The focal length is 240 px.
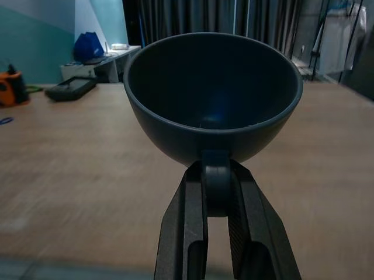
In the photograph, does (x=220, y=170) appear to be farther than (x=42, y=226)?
No

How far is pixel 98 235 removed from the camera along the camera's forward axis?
26.9 centimetres

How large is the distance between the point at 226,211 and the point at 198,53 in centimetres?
10.9

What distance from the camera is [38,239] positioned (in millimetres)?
269

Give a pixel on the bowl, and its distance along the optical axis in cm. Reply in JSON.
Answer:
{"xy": [212, 93], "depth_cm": 17.5}

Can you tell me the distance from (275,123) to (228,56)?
0.077 meters

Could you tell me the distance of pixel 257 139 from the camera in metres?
0.104

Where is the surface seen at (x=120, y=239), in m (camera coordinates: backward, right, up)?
(-0.263, -0.073, -0.116)

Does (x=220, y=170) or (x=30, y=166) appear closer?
(x=220, y=170)

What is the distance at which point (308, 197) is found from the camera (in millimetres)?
302

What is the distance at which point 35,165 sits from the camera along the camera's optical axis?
0.391 metres

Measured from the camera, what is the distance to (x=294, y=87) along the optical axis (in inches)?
4.55

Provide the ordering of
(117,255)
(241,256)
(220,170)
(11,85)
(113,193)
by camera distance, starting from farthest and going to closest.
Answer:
(11,85)
(113,193)
(117,255)
(220,170)
(241,256)

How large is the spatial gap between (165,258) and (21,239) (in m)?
0.291

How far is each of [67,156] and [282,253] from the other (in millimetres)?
417

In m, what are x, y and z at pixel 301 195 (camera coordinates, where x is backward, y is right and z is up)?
(-0.305, 0.150, -0.078)

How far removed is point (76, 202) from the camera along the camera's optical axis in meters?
0.313

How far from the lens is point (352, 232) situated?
256 millimetres
